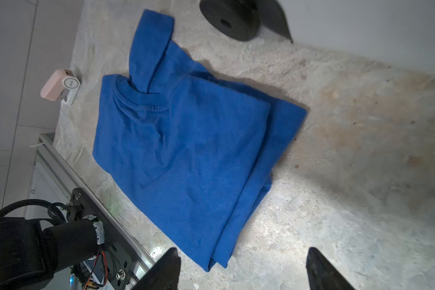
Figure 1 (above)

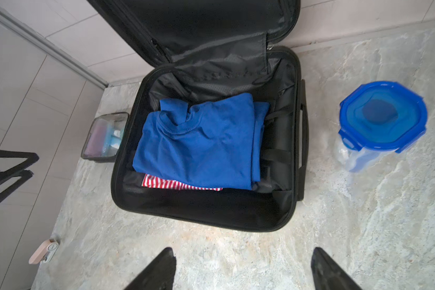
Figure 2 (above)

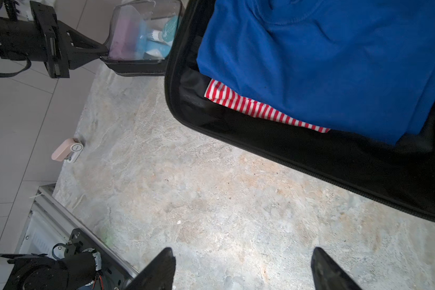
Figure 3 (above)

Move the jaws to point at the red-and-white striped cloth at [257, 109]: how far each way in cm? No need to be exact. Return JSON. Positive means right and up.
{"right_cm": 3, "up_cm": 3}
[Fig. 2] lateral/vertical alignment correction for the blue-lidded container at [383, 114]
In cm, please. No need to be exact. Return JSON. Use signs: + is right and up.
{"right_cm": 18, "up_cm": 3}
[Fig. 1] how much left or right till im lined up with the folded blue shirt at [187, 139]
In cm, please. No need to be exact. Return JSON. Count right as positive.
{"right_cm": -6}
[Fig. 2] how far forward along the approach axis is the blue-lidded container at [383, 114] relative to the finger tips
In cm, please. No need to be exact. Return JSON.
{"answer_cm": 16}
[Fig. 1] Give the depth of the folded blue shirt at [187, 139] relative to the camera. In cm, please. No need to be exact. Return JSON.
{"answer_cm": 21}
